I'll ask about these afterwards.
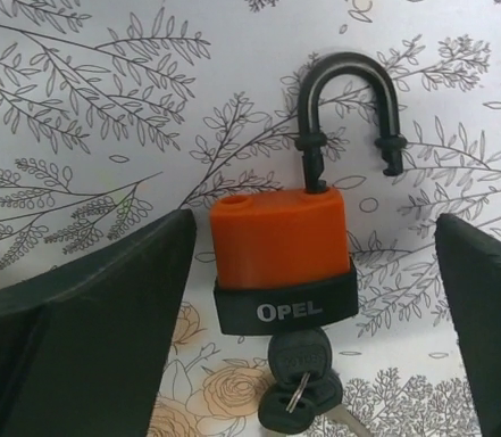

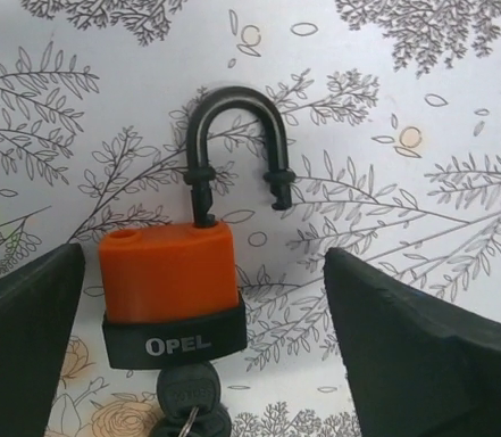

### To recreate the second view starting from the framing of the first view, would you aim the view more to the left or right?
right

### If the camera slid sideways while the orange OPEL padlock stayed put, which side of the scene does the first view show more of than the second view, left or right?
left

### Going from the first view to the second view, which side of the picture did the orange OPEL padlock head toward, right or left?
left

